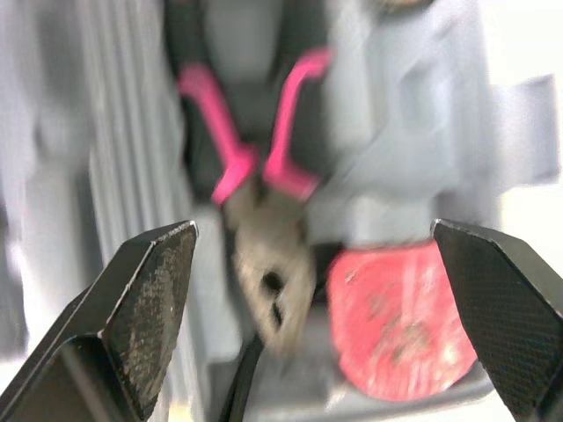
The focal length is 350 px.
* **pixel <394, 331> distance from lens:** 122 millimetres
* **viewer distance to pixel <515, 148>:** 118 millimetres
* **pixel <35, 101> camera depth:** 115 millimetres
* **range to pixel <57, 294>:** 114 millimetres
